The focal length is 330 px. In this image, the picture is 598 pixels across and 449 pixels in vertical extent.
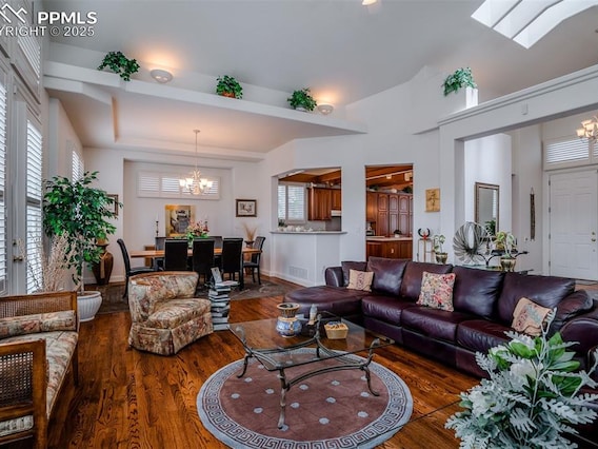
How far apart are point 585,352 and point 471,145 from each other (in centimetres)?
446

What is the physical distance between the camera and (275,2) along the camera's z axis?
425 centimetres

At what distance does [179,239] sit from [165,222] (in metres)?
2.80

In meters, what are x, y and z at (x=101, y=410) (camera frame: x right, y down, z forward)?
(-1.31, 1.24, 2.21)

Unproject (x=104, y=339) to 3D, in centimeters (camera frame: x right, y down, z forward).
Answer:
(-208, 123, 356)

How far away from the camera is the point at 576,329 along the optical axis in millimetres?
2084

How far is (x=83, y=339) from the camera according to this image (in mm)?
3551

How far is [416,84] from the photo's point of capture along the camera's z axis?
5706 mm

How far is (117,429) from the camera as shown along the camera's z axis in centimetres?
201

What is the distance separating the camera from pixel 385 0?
4.36 metres

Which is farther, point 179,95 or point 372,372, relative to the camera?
point 179,95

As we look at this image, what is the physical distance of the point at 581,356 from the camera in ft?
6.79

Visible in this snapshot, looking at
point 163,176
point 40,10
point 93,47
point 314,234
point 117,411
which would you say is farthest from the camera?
point 163,176

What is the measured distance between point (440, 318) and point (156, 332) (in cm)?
262

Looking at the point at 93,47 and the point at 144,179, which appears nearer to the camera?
the point at 93,47

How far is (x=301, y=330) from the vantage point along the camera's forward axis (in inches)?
108

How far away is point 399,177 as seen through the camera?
9.06m

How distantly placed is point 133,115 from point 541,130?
859 cm

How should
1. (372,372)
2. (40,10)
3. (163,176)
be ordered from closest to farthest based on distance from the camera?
(372,372), (40,10), (163,176)

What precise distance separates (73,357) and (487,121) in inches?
215

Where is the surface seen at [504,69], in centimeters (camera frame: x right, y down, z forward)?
(363, -274, 579)

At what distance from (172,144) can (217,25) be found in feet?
10.9

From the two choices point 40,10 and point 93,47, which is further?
point 93,47
